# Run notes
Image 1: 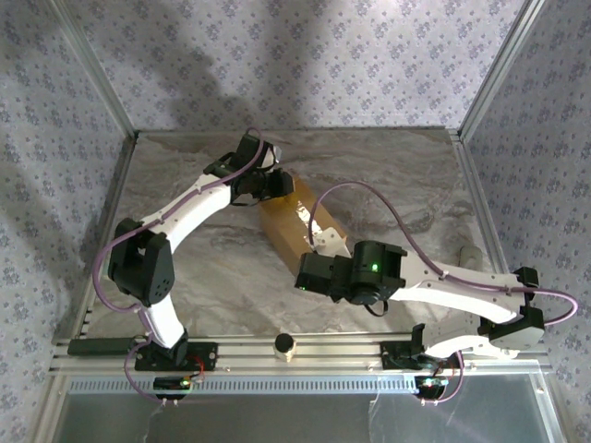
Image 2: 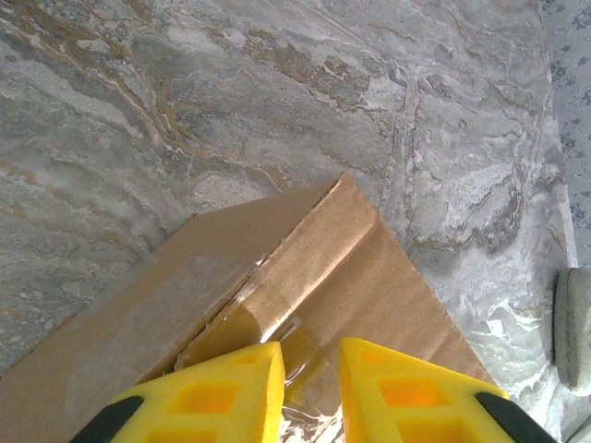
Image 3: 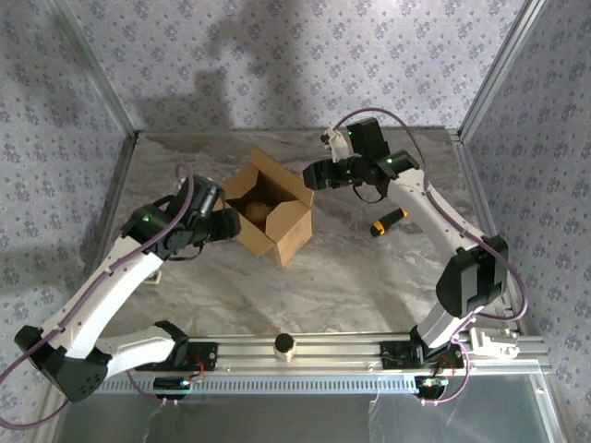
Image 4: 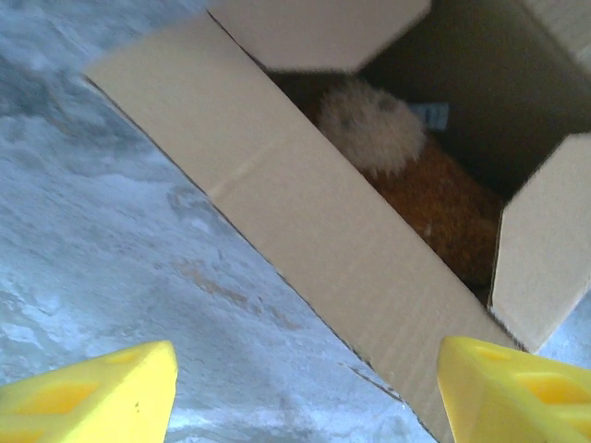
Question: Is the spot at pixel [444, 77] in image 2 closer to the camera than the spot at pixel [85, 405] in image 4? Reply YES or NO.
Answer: NO

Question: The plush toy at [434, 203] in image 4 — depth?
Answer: 0.253 m

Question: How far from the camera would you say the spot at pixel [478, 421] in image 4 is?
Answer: 0.073 m

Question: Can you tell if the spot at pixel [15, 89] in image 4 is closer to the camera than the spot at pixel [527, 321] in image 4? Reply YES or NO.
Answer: NO

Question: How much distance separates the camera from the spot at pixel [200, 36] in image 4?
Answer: 0.158 m

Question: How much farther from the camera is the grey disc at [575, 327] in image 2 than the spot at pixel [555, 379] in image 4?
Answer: 0.390 m

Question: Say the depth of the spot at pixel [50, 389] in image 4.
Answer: 0.069 m

